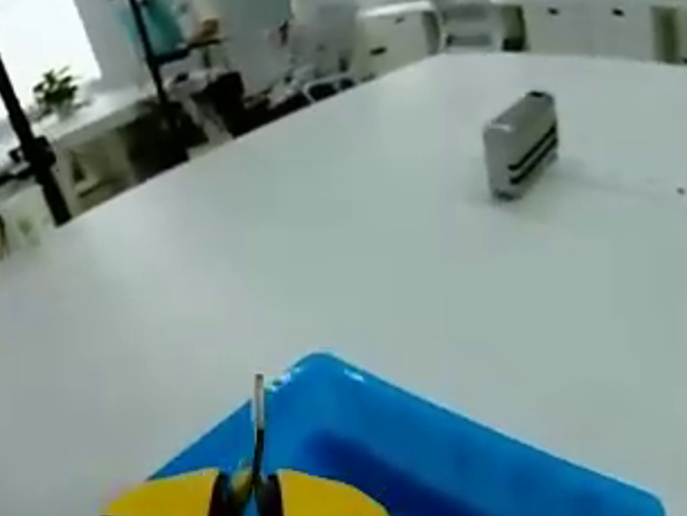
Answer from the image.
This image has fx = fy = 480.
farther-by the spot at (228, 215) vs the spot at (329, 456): 29.0 cm.
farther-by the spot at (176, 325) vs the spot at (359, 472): 13.8 cm.
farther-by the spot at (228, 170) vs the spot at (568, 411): 43.6 cm.
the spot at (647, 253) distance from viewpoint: 29.7 cm.
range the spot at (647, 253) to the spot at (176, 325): 35.6 cm.
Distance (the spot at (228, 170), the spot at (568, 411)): 55.3 cm.
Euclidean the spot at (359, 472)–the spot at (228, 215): 35.9 cm.
